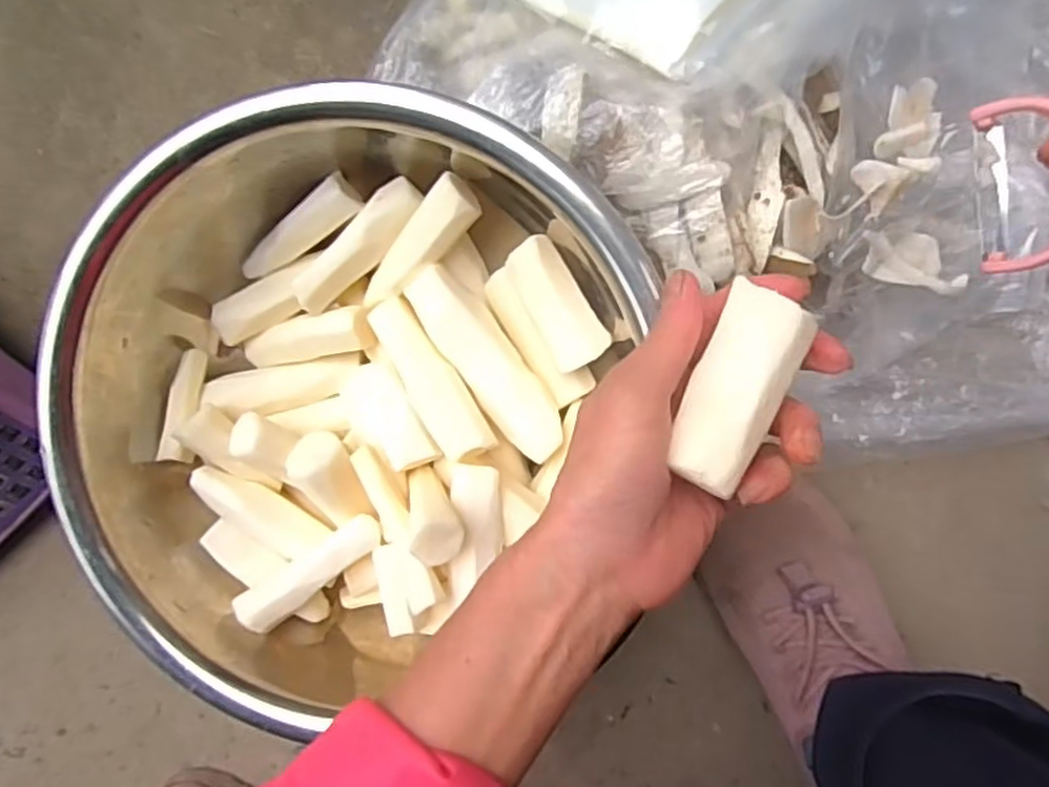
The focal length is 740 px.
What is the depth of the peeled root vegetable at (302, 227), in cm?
44.9
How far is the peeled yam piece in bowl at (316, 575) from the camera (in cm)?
43.3
